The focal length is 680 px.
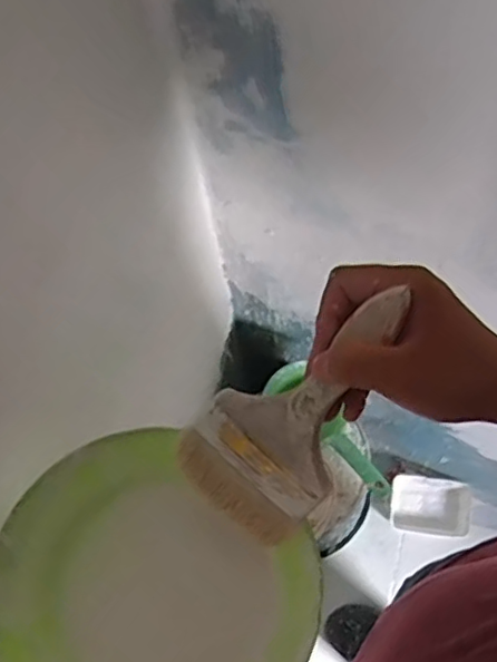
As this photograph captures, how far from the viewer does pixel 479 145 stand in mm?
548

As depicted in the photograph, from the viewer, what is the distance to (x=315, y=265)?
0.853m

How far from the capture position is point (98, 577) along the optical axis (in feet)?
1.503

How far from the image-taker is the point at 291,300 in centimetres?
99.2

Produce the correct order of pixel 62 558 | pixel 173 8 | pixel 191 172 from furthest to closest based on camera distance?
pixel 191 172
pixel 173 8
pixel 62 558

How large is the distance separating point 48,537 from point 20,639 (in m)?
0.066

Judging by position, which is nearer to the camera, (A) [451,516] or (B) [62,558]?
(B) [62,558]

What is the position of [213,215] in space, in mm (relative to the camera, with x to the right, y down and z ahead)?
(-43, -142, 883)

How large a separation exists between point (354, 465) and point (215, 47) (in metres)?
0.616

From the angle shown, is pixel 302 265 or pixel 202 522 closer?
pixel 202 522

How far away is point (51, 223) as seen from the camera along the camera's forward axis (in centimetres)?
84.4

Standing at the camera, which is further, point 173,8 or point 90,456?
point 173,8

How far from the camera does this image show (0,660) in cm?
41.7

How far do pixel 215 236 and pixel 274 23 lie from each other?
408mm

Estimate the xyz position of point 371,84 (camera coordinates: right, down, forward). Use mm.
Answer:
(98, -192, 552)

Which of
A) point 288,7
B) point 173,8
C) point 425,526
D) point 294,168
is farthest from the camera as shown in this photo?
point 425,526

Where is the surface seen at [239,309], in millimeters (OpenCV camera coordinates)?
(-14, -33, 1141)

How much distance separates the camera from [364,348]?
1.182 ft

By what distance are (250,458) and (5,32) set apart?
0.421 m

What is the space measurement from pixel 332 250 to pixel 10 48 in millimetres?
373

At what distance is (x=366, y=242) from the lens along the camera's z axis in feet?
2.428

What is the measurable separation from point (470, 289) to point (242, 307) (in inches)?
18.89

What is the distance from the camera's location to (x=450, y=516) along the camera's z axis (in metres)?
1.416
